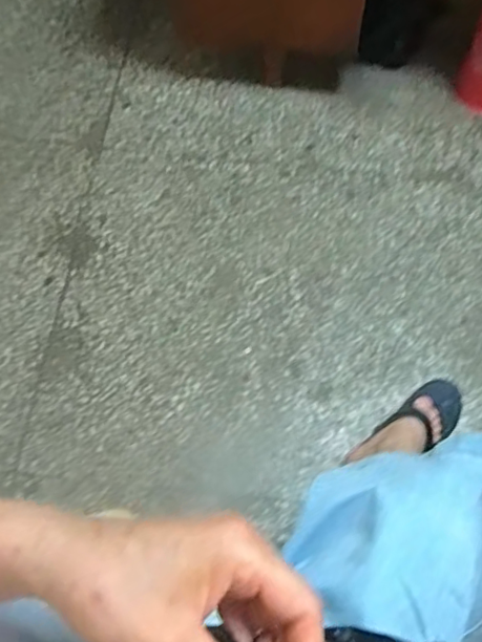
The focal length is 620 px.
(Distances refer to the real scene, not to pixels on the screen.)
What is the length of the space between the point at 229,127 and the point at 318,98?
0.213 meters

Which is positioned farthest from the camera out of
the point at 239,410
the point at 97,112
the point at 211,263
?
the point at 97,112

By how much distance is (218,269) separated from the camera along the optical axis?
48.57 inches

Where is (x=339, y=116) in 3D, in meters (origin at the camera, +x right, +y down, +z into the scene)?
(0.220, -0.451, 1.357)

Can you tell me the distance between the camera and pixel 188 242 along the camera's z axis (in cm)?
126.2

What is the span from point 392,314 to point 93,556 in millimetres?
973

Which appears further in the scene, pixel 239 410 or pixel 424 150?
pixel 424 150

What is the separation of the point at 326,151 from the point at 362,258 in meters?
0.271

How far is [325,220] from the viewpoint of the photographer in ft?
4.155

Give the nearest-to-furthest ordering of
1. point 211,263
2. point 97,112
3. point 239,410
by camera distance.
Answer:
point 239,410 < point 211,263 < point 97,112

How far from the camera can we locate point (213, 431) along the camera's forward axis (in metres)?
1.112

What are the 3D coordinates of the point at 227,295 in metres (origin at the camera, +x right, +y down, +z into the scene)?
(-0.024, -0.050, 1.210)

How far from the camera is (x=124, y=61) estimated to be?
4.679 ft

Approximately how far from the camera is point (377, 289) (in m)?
1.201

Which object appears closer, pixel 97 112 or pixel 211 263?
pixel 211 263

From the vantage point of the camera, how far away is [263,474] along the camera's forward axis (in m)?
1.070

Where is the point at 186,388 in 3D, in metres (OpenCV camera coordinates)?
(-0.098, 0.125, 1.141)

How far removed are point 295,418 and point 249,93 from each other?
0.744 m

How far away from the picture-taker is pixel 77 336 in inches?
46.89

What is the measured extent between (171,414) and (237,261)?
0.331m

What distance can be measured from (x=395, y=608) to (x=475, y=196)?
1040 millimetres

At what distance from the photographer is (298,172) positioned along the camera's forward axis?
4.308ft
